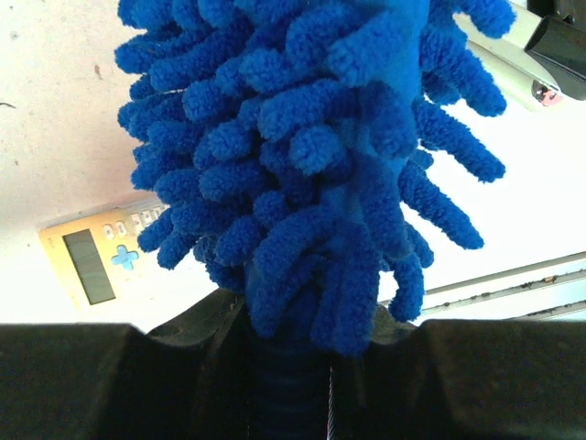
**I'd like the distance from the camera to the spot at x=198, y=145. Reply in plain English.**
Along the camera's viewing axis, the spot at x=198, y=145 is 3.4 inches out.

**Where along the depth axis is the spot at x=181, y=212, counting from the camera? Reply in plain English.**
By my estimate, the spot at x=181, y=212 is 3.4 inches from the camera.

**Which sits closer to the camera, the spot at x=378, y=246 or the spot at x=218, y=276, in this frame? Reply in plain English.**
Depth-wise, of the spot at x=378, y=246 and the spot at x=218, y=276, the nearer is the spot at x=378, y=246.

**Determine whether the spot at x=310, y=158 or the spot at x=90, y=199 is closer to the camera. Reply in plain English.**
The nearer to the camera, of the spot at x=310, y=158 and the spot at x=90, y=199, is the spot at x=310, y=158.

